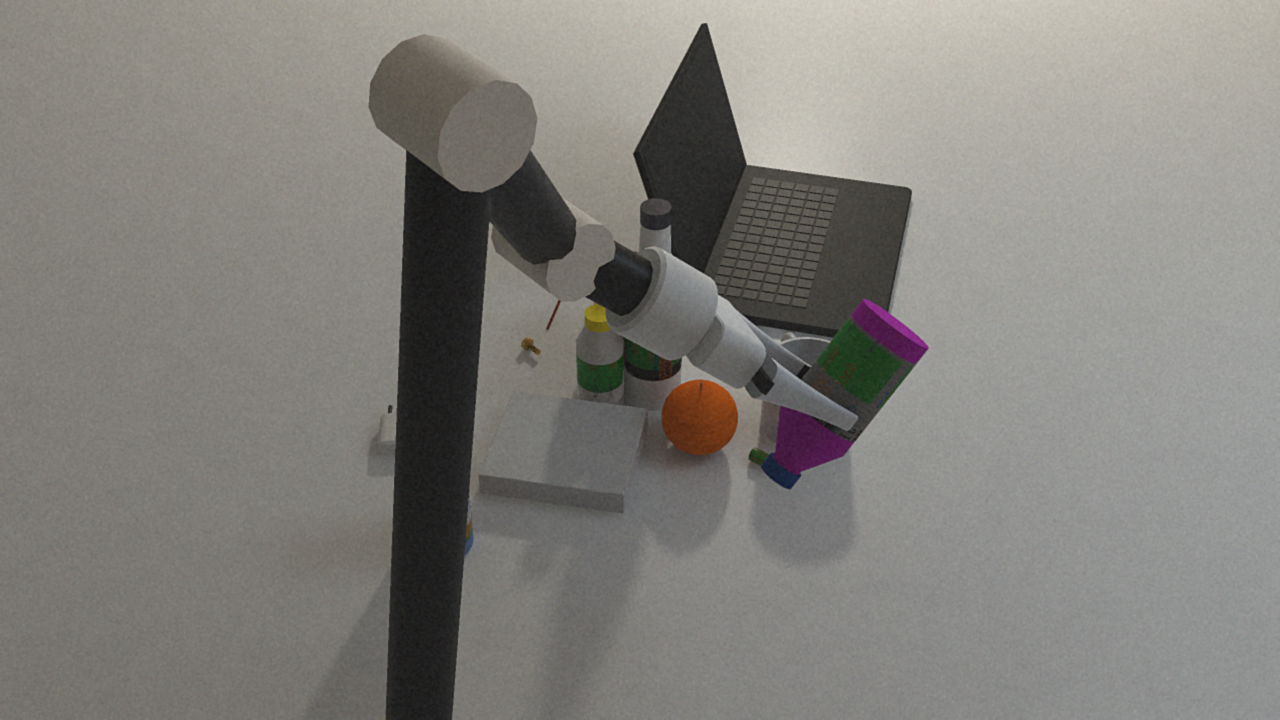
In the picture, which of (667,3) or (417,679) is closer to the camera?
(417,679)

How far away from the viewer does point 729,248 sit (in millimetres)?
1642

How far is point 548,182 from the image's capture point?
0.806 metres

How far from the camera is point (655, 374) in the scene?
4.577 ft

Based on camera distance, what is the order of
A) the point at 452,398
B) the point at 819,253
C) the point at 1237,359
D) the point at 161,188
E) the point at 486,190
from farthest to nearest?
1. the point at 161,188
2. the point at 819,253
3. the point at 1237,359
4. the point at 452,398
5. the point at 486,190

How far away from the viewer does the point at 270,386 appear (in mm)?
1451

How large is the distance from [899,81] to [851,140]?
198mm

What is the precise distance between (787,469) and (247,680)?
489mm

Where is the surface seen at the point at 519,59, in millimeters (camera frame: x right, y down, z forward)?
(-181, -451, 2054)

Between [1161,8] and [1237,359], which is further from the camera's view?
[1161,8]

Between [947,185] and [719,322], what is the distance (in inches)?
36.11

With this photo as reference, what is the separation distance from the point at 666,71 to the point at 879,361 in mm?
1102

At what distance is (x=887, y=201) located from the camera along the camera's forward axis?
68.02 inches

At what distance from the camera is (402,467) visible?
0.779 meters

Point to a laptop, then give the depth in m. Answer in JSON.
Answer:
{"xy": [765, 215], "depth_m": 1.698}

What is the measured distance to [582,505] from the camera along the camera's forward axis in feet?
4.299

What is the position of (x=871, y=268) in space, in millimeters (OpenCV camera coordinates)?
(273, -108, 1611)

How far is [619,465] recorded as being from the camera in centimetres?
132.3
